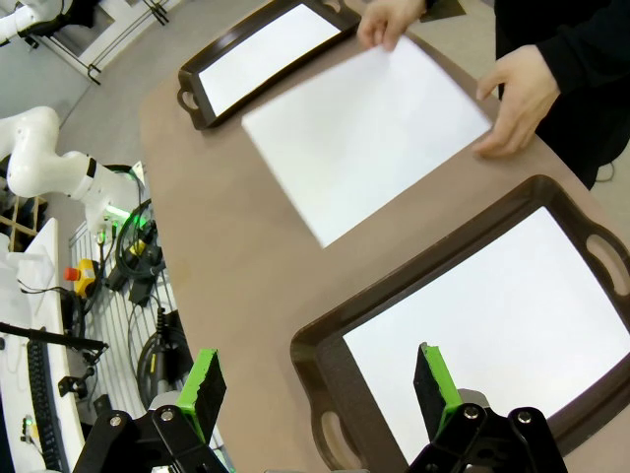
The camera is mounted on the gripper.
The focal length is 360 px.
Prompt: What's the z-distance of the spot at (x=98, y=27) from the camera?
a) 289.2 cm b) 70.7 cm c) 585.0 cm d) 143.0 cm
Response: a)

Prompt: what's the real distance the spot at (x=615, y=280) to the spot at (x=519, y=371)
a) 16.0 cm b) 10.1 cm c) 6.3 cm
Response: a)

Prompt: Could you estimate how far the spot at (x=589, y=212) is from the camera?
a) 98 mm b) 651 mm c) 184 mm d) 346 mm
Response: d)

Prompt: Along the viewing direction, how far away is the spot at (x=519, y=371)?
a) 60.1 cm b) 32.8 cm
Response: b)

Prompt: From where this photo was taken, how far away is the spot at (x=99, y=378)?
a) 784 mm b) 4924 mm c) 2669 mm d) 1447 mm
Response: a)

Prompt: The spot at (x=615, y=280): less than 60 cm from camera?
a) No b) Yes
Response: b)

